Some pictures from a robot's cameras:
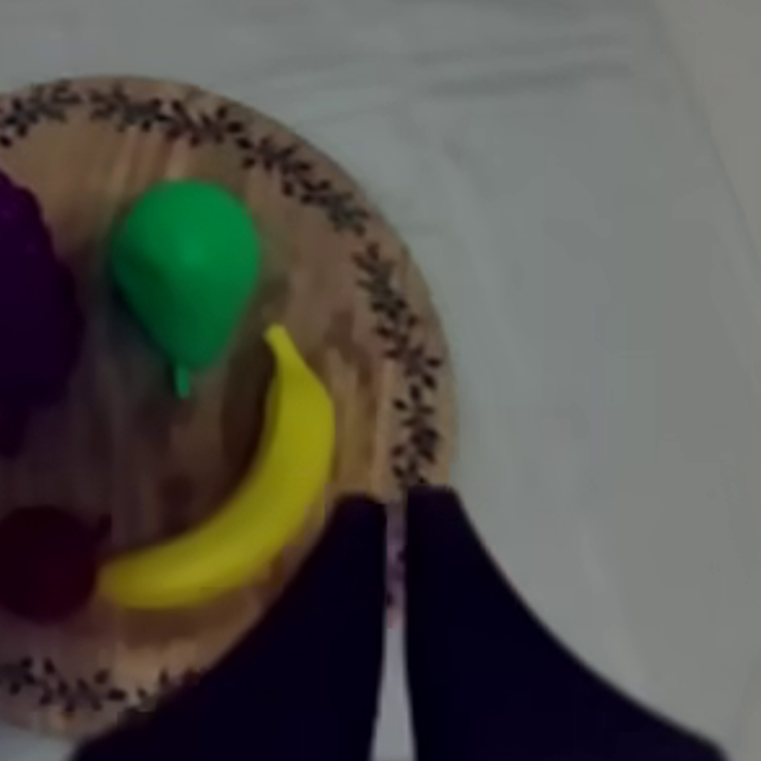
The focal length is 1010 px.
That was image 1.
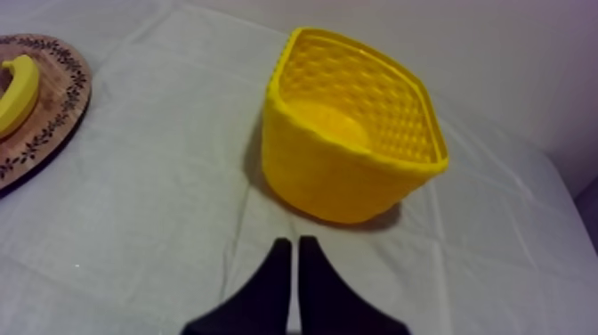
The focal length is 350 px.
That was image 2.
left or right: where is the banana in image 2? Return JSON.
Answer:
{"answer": "left"}
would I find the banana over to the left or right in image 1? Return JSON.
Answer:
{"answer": "left"}
